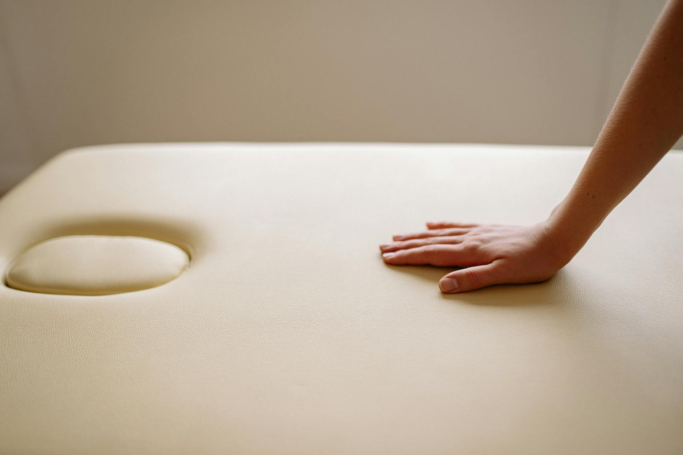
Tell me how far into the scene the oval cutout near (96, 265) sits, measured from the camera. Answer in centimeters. Estimated at 85.5 centimeters.
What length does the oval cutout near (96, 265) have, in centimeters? That's around 18.5 centimeters.
